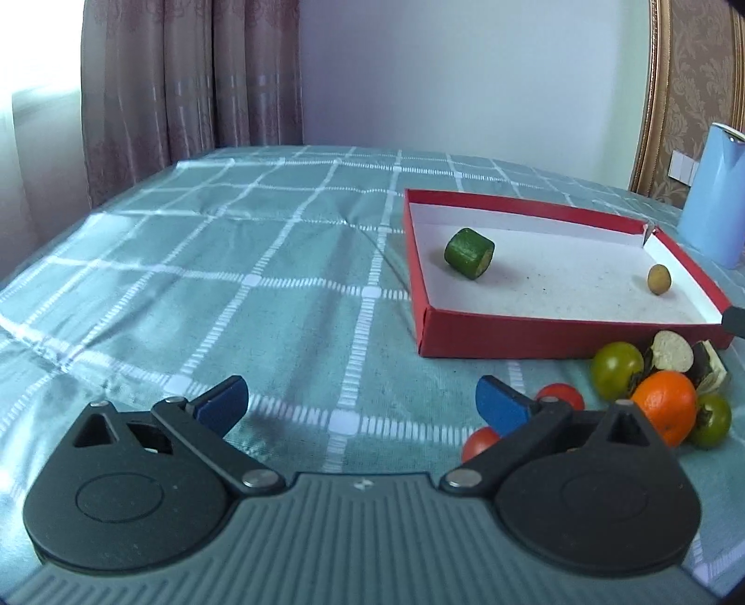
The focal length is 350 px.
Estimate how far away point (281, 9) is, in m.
0.930
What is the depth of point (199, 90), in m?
0.738
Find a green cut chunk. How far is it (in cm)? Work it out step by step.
Pixel: (468, 253)
Edges: (457, 272), (480, 234)
Apparent size = sqrt((480 - 457)^2 + (272 - 234)^2) = 44 px
True size ≈ 3.3 cm
Distance = focal length * true size / apparent size = 350 * 3.3 / 44 = 26.2 cm
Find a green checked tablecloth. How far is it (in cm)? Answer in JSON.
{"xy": [233, 260], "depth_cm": 26.7}
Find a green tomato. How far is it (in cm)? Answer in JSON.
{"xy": [617, 370], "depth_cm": 14.6}
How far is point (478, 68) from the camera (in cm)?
90.9
